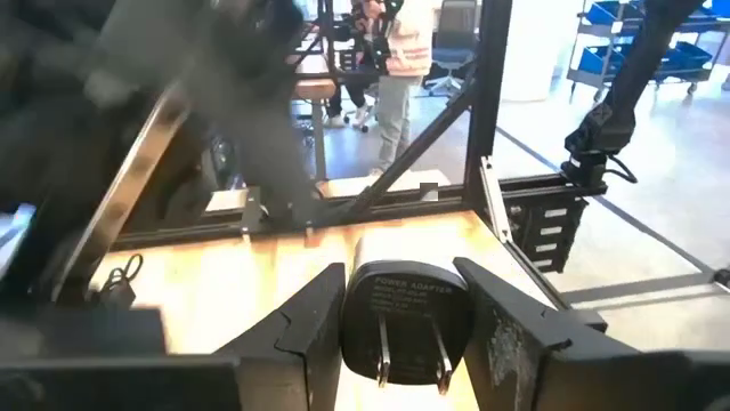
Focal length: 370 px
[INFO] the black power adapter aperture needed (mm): 30
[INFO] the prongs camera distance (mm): 79
